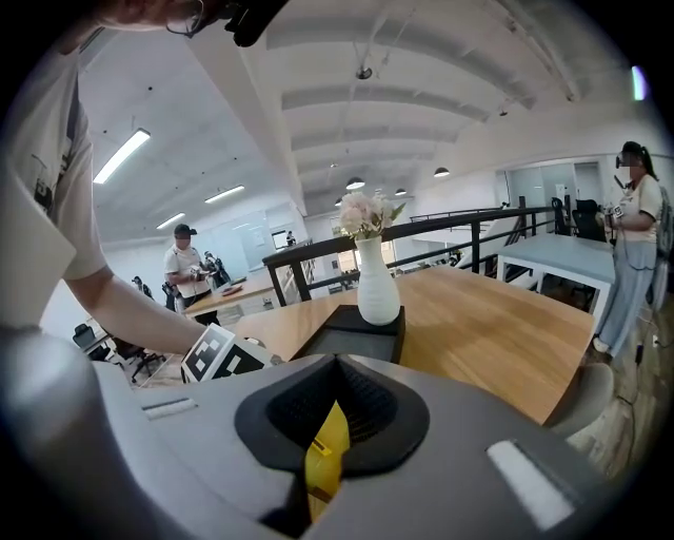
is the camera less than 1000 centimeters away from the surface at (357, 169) yes
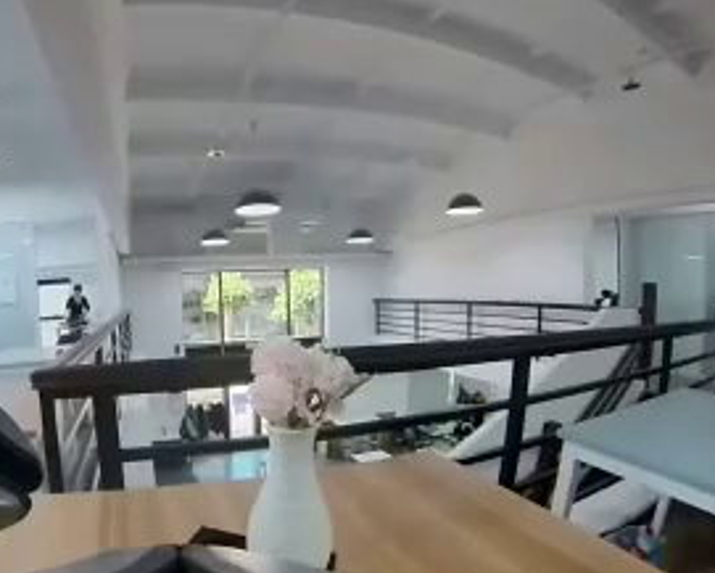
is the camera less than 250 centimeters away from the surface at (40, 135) no
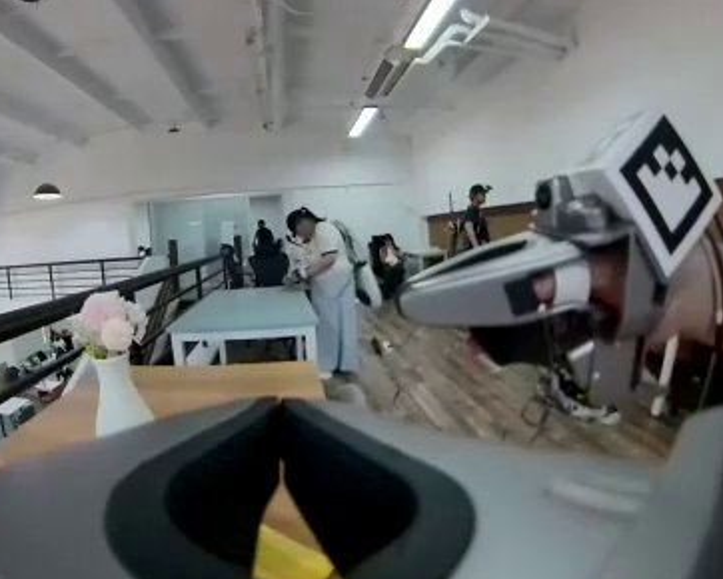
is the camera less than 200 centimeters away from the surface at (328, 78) no
